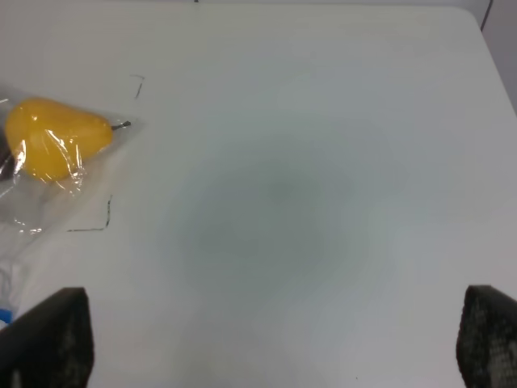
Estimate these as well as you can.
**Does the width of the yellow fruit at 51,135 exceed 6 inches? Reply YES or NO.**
NO

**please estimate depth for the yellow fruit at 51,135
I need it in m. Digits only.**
0.44

